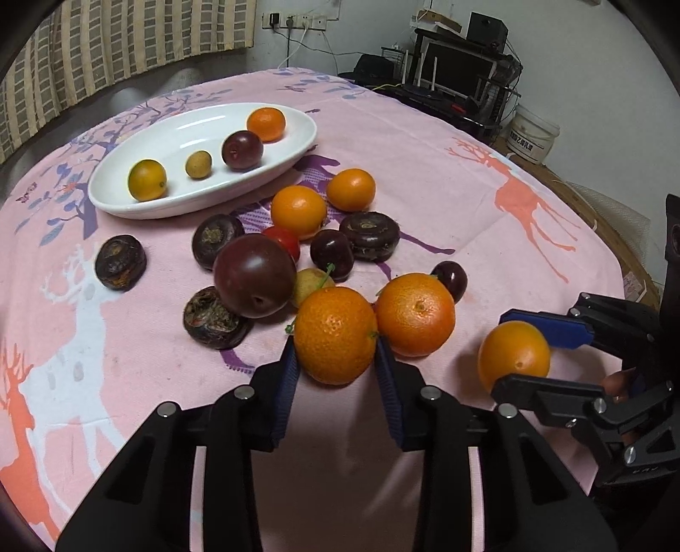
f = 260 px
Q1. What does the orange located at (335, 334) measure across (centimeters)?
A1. That'd be about 4 cm.

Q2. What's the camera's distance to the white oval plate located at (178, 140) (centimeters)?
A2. The camera is 26 cm from the white oval plate located at (178, 140).

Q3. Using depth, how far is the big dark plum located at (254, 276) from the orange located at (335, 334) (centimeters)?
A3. That's roughly 4 cm.

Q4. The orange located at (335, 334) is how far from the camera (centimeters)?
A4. The orange located at (335, 334) sits about 10 cm away.

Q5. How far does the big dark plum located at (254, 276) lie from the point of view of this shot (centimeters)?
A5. Looks like 11 cm.

